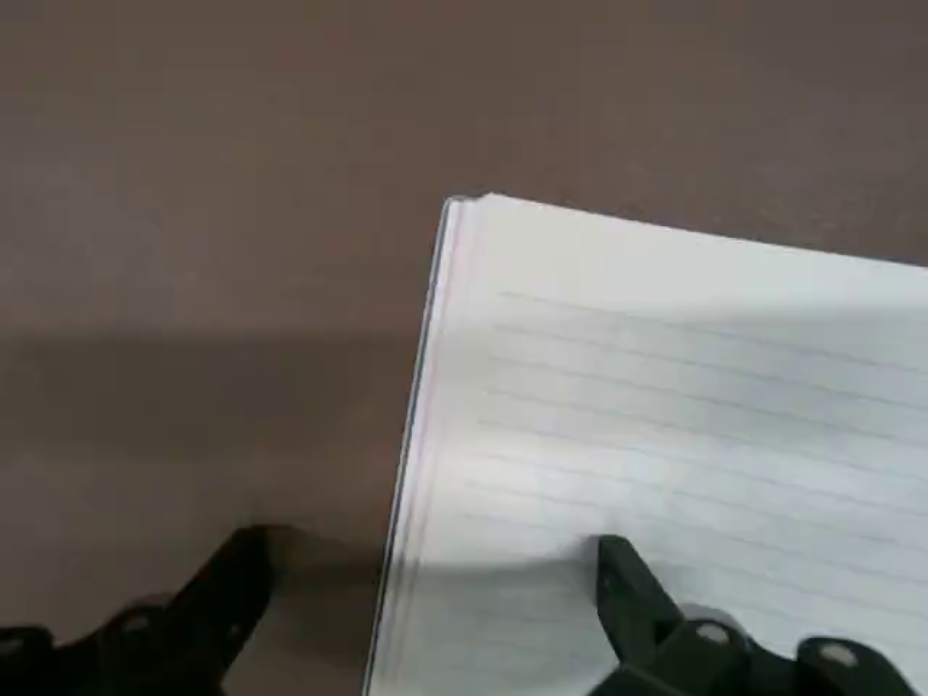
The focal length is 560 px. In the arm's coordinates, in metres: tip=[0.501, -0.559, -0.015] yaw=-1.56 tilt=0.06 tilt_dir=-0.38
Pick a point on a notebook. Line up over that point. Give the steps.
Notebook: at (711, 399)
Spot straight below the gripper: (436, 538)
Offset right in the image ≈ 0.067 m
Offset up in the image ≈ 0.041 m
Image right, in the arm's axes = (cos(yaw), sin(yaw)) = (cos(-1.56), sin(-1.56)) = (0.011, -1.000)
Image up, in the arm's axes = (-sin(yaw), cos(yaw)) = (1.000, 0.011)
Move = offset right × image right + offset up × image up = 0.067 × (0.011, -1.000) + 0.041 × (1.000, 0.011) = (0.042, -0.067) m
New position = tip + move = (0.501, -0.559) + (0.042, -0.067) = (0.543, -0.626) m
Length of the move = √(0.042² + (-0.067)²) = 0.079 m
Lined up before moving (within 0.02 m)? 0.079 ≥ 0.02, so no
